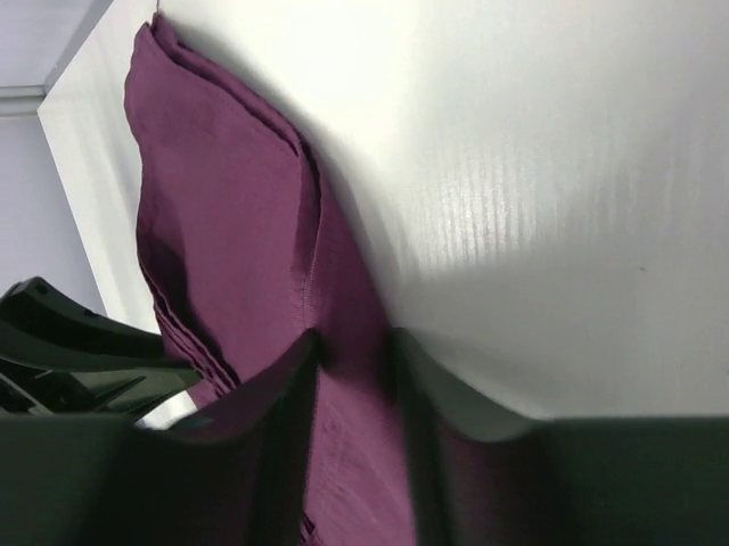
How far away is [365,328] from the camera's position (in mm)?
150

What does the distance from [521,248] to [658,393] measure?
0.140 feet

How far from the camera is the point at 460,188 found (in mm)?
116

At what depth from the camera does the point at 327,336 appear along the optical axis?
150 millimetres

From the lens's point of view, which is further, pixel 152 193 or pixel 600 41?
pixel 152 193

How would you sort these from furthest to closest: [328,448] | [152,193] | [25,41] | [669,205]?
[25,41] > [152,193] > [328,448] > [669,205]

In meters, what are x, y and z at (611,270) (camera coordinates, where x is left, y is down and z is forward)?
(-0.054, 0.000, 0.093)

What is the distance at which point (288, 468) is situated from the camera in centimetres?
7.7

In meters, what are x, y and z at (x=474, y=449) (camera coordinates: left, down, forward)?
(-0.012, 0.018, 0.044)

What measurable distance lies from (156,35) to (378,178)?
0.14m

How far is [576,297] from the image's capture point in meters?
0.10

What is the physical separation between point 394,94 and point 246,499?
0.10m

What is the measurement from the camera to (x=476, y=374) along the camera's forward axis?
0.13 metres

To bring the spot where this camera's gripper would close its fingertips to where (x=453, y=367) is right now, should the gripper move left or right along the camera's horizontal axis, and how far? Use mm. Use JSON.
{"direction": "right", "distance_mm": 30}

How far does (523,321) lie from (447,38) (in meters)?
0.07

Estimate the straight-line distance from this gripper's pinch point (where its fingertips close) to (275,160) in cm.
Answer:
7.0

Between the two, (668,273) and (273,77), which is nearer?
(668,273)

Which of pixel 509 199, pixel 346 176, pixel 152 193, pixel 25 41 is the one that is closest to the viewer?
pixel 509 199

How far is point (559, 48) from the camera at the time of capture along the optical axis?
8.8 centimetres

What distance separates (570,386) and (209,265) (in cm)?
18.9

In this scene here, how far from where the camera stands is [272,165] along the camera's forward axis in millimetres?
165

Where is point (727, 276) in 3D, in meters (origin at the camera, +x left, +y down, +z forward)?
(-0.066, 0.001, 0.078)

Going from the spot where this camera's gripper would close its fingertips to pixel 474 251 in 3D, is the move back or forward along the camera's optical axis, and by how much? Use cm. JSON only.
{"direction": "back", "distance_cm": 3.1}

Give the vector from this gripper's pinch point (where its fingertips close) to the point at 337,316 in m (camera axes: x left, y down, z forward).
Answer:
(0.006, -0.005, -0.001)

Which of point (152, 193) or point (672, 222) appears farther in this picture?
point (152, 193)

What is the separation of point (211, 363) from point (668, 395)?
0.790 feet

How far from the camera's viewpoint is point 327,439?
7.62 inches
